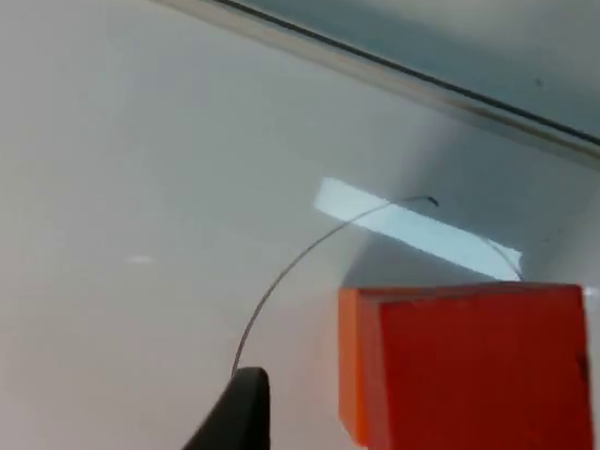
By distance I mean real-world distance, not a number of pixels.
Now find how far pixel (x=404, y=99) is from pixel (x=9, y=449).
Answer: 20.6 cm
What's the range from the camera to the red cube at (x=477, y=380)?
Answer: 16.5 cm
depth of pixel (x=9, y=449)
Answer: 26.1 cm
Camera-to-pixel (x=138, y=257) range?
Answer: 26.0 cm
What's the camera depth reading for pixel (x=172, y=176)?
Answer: 26.0 cm
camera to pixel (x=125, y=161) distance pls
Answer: 26.0 cm
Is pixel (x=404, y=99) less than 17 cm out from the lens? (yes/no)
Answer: no
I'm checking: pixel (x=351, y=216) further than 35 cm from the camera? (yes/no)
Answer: no
